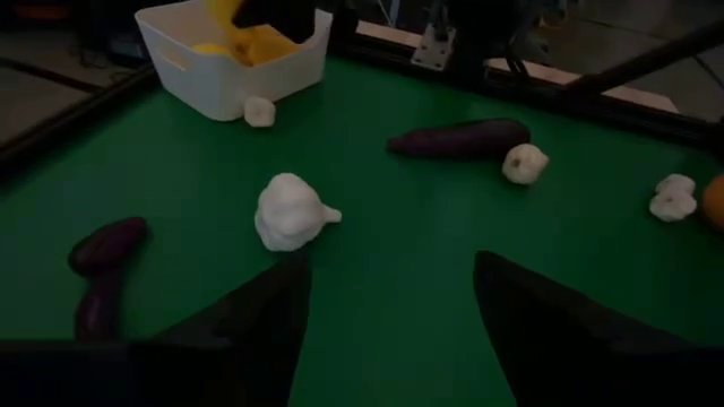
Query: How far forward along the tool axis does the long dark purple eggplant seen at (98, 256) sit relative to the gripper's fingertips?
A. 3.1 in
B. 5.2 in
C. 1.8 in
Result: B
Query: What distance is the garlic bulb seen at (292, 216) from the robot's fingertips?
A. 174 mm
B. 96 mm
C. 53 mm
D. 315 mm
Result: A
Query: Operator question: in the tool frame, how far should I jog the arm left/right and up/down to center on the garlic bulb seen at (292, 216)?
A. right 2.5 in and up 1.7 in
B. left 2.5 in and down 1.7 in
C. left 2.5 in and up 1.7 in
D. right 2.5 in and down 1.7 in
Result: B
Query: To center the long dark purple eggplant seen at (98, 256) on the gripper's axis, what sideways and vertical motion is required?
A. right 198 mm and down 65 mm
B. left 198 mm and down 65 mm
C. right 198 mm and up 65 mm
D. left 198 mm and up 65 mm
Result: B
